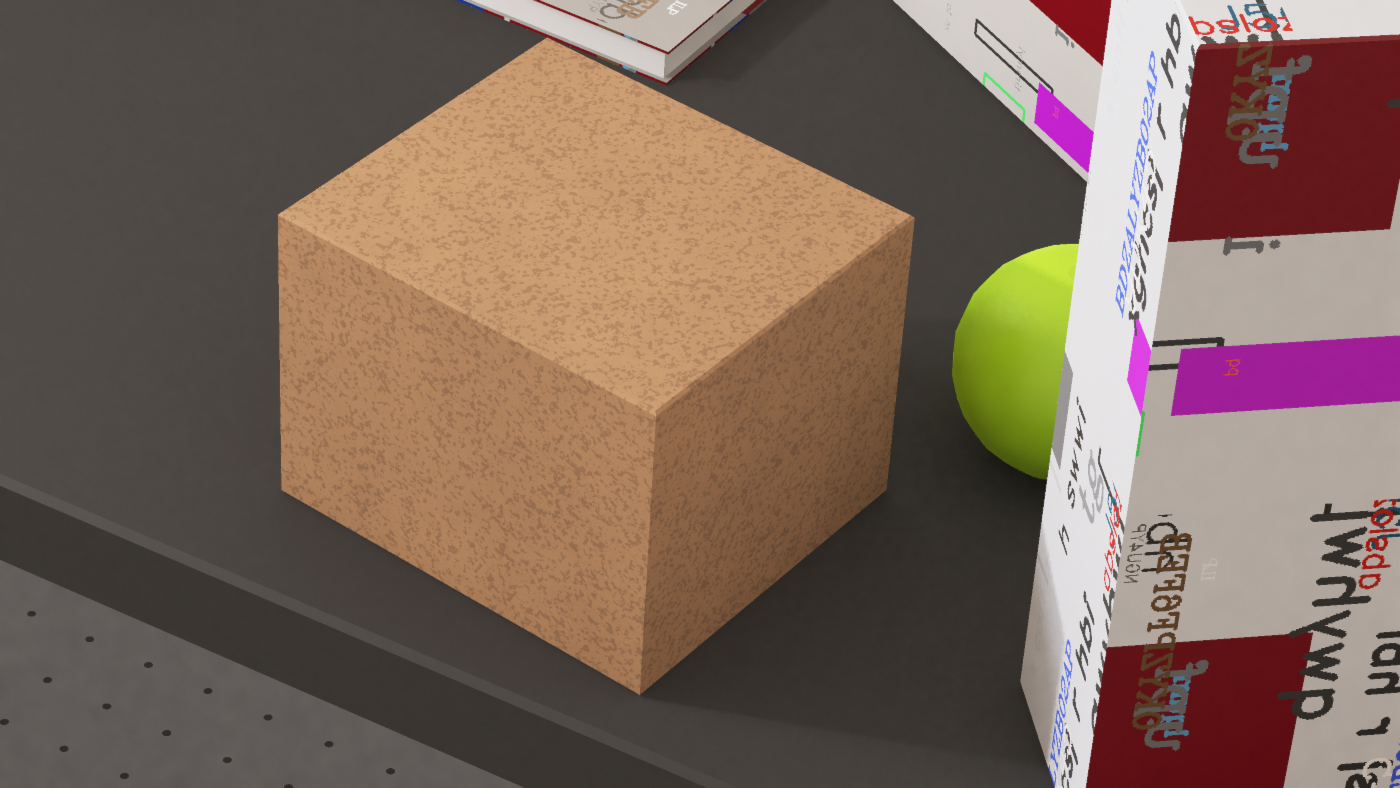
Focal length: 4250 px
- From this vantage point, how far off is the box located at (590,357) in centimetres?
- around 99.6 cm
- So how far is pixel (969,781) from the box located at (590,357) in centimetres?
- around 13.8 cm
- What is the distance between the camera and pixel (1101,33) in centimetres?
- around 118.4 cm
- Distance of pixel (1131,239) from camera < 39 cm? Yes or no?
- no
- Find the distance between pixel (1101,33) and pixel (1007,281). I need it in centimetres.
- around 12.4 cm
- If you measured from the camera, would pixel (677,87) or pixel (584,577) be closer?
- pixel (584,577)
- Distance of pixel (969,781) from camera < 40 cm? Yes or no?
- no
